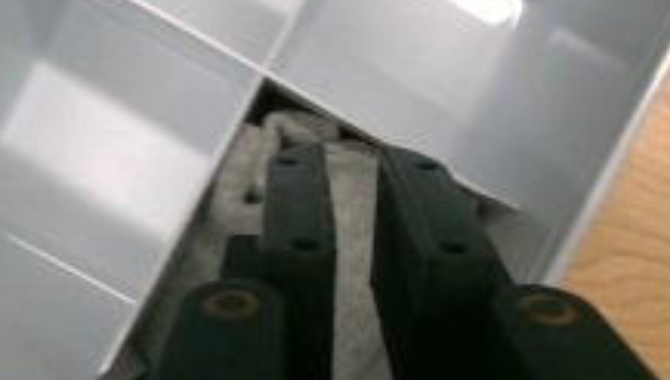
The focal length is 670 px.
The nearer to the camera, of the surface at (245, 78) and the surface at (563, 332), is the surface at (563, 332).
The estimated distance from the surface at (297, 29) to the surface at (186, 372) is fourteen centimetres.
Between the surface at (168, 162) and the surface at (186, 372), the lens is nearest to the surface at (186, 372).
Out of the surface at (297, 29) and the surface at (97, 369), closest to the camera is the surface at (97, 369).
The surface at (171, 220) lies at roughly nineteen centimetres from the camera.
A string stretched from the surface at (97, 369) to the surface at (245, 78) would measure eight centimetres.
